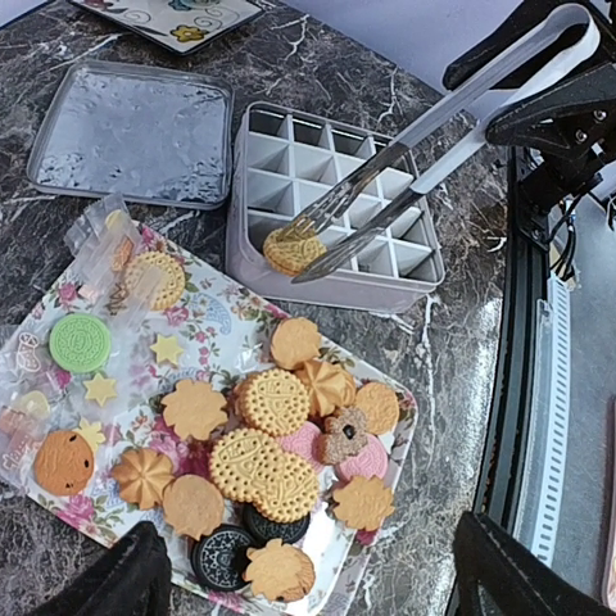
To pan the camera from the brown flower cookie near (64, 461) toward the round tan cookie near (272, 404), which way should it not turn, left or right?
a. right
b. left
b
For someone opposite the camera, to bring the round tan cookie near (272, 404) closer to the brown flower cookie near (64, 461), should I say move it to your left or right?
a. left
b. right
b
With zero at the image's left edge, would a horizontal ruler reading at the green round cookie near (78, 339) exceed one at the small orange-brown cookie near (281, 570)?
a. yes
b. no
b
To slide the green round cookie near (78, 339) away from the small orange-brown cookie near (281, 570), which way do I push it, left or right, from the camera's view?
a. left
b. right
a
